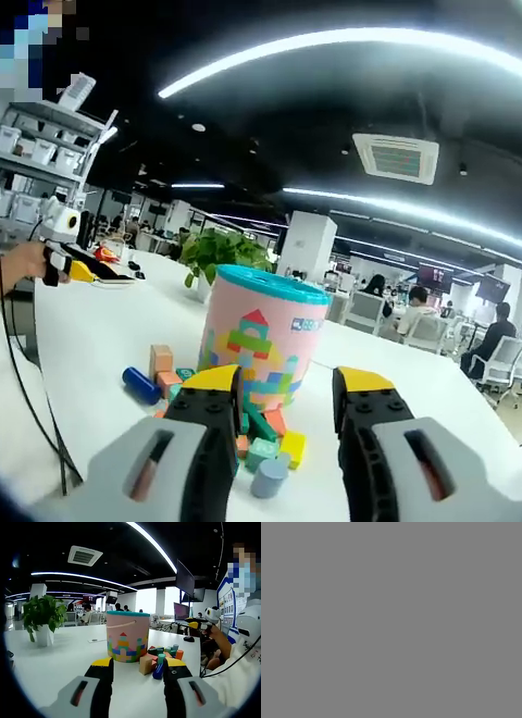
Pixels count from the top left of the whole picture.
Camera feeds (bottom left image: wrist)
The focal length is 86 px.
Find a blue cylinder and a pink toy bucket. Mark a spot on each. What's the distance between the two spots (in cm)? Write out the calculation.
Blue cylinder: pixel (158, 671), depth ≈ 23.0 cm
Pink toy bucket: pixel (127, 637), depth ≈ 31.0 cm
Offset across the image ≈ 13.8 cm
Depth offset = 31.0 − 23.0 = 8.0 cm
Total distance = √(offset across the image² + depth offset²) = √(13.8² + 8.0²) = 16.0 cm
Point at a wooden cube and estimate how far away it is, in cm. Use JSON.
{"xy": [145, 665], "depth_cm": 24.3}
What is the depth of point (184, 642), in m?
0.577
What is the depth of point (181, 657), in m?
0.294
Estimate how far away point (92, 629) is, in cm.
81.8
